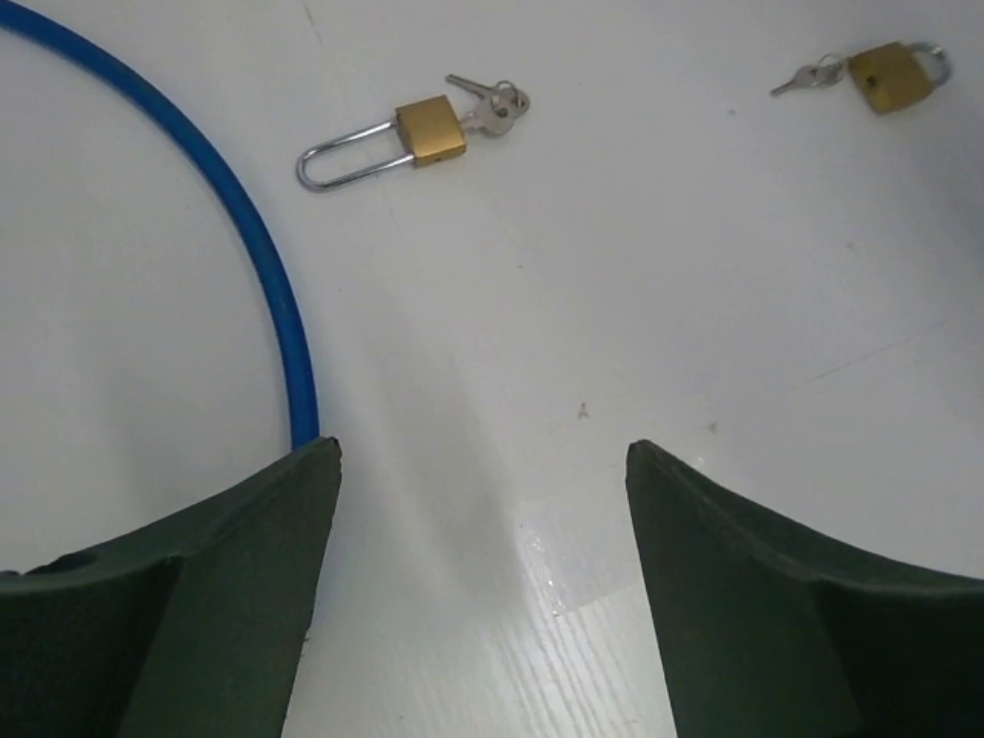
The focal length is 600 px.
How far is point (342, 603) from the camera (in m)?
0.24
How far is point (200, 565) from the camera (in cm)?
8.0
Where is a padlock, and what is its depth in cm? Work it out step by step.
Pixel: (889, 76)
Opposite edges: (891, 43), (912, 103)
Size in the image = √((912 − 891)² + (103 − 43)²) = 64 px
Actual size ≈ 3.7 cm
Distance = focal length × actual size ÷ size in the image = 600 × 3.7 ÷ 64 = 34.7 cm
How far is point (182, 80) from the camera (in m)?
0.29
